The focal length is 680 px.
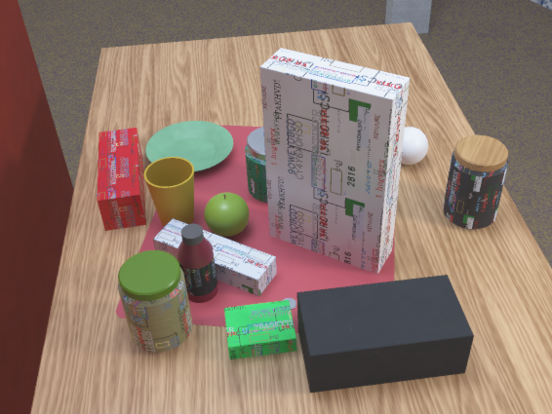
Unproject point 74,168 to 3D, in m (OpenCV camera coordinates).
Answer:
(-0.766, -0.148, 2.586)

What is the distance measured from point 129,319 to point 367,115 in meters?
0.41

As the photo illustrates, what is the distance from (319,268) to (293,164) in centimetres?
17.3

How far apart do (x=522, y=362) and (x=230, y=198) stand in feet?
1.58

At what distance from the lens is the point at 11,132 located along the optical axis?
139.0cm

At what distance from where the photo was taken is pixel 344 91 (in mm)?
849

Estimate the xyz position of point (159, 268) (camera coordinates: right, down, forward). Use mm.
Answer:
(-151, 80, 884)

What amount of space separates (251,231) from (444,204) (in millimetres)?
316

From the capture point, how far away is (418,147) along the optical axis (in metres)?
1.18

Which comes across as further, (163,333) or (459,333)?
(163,333)

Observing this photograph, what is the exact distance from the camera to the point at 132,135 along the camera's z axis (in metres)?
1.21

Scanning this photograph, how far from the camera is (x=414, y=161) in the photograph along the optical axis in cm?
119.1

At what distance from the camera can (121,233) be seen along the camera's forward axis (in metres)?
1.11

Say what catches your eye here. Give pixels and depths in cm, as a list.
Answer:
- cup (172, 197): 105.6 cm
- jar (475, 181): 102.1 cm
- box (121, 179): 111.1 cm

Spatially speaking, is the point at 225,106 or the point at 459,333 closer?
the point at 459,333

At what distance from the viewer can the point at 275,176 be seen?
1.00 m

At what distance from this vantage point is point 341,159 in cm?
91.9
